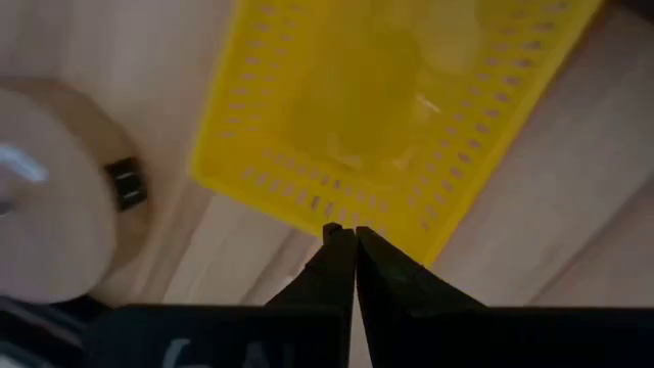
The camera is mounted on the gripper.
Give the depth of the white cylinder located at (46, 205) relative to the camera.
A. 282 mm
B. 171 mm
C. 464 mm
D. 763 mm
B. 171 mm
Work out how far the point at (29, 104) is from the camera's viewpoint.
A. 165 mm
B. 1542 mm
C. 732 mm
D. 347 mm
A. 165 mm
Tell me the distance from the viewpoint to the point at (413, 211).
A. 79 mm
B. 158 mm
B. 158 mm
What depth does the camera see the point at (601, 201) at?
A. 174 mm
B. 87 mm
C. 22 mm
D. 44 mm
A. 174 mm
